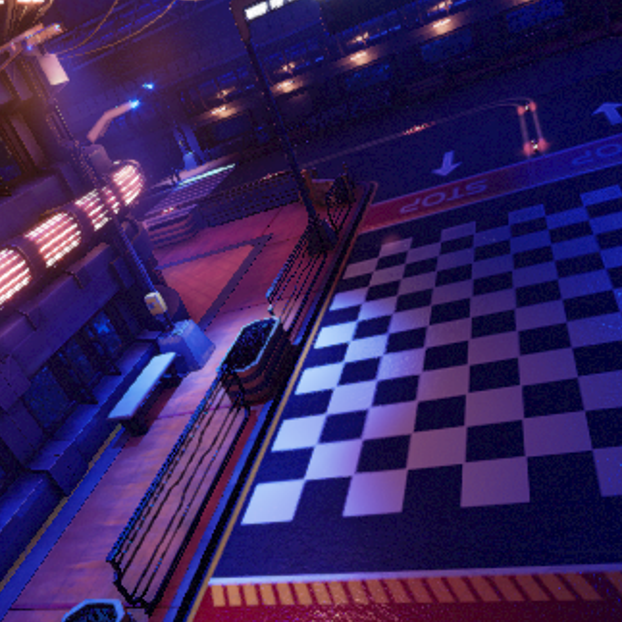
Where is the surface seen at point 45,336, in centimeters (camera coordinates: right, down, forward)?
(-563, 58, 1289)

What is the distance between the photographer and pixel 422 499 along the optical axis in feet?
29.7

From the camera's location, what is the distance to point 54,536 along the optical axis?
11155 mm

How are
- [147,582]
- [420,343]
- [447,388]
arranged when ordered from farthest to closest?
[420,343]
[447,388]
[147,582]

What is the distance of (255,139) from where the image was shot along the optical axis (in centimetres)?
4359

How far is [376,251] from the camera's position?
61.2 feet

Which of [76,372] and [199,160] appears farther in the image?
[199,160]

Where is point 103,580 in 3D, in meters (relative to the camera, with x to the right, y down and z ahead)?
(-3.41, 4.43, 9.62)

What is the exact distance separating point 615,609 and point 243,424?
292 inches

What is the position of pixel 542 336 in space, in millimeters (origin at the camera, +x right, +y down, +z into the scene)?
(4349, 527, 11757)

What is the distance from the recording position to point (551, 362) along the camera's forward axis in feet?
35.8

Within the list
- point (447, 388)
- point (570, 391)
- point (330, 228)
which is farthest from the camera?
point (330, 228)

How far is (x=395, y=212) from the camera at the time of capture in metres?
21.1

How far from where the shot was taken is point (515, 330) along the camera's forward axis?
1225cm

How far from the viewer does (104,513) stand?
11289 mm

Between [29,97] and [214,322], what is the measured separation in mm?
7180

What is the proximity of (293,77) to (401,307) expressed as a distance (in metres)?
30.0

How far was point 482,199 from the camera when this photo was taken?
19.2 m

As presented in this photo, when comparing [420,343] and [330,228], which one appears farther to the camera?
[330,228]

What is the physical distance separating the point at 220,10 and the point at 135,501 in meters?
37.9

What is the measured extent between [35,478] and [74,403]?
7.61ft

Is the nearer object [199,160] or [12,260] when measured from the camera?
[12,260]

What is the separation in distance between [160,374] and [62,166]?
5.28 meters
